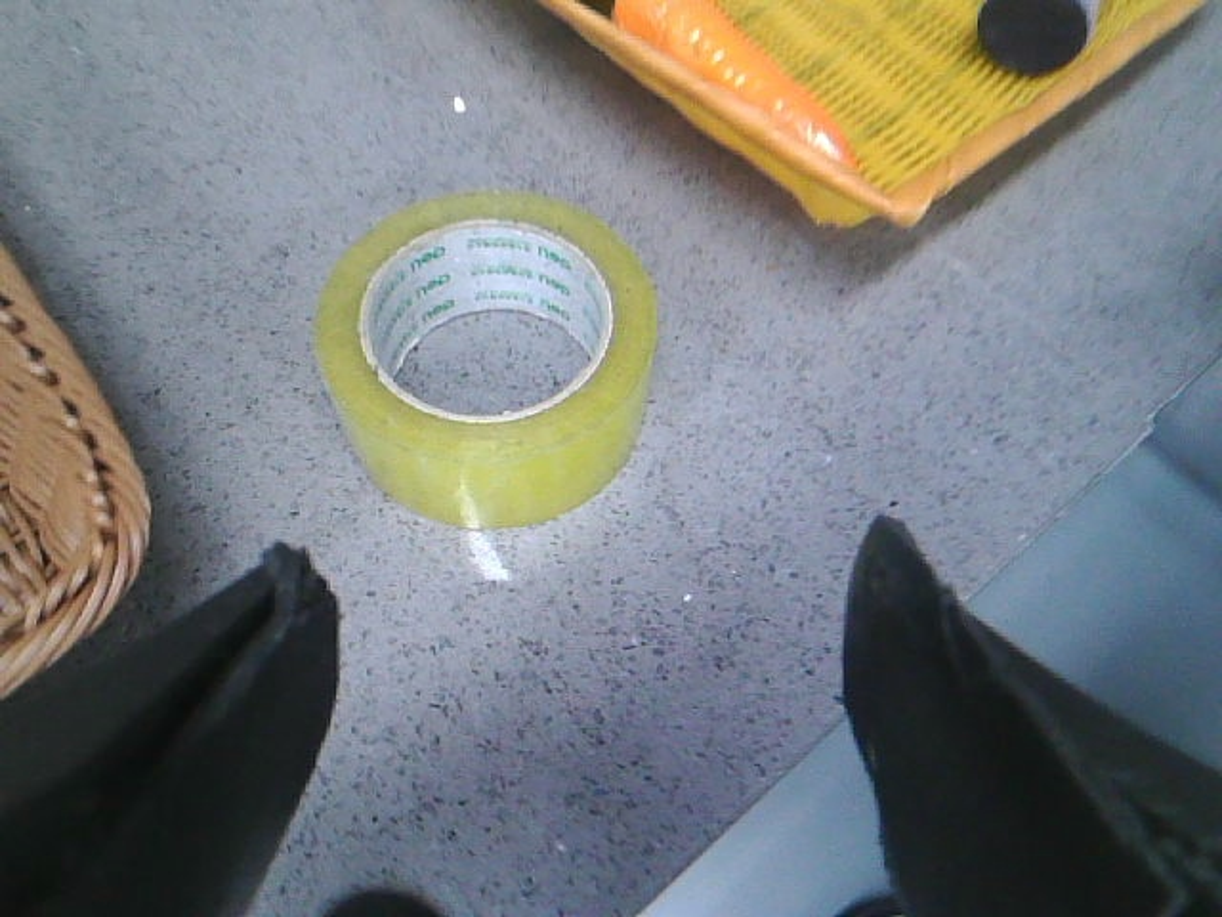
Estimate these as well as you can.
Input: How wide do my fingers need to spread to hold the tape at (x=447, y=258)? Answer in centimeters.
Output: 10.4
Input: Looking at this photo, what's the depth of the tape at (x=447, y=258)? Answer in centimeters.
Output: 33.4
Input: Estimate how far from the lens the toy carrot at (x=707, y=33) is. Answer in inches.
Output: 15.5
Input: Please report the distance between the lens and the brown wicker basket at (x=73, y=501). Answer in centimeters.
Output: 25.3
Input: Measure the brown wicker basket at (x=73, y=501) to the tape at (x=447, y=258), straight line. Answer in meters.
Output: 0.142
